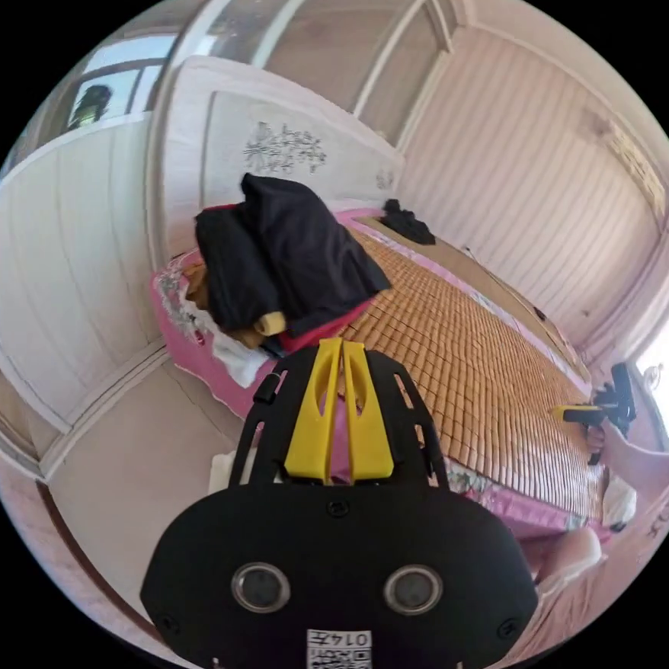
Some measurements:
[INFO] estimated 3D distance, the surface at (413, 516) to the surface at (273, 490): 0.038 m
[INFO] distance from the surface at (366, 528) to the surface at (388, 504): 0.009 m
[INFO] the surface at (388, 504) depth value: 0.044 m
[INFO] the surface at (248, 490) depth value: 0.048 m
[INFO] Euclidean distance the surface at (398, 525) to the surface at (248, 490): 0.041 m
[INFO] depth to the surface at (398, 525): 0.039 m
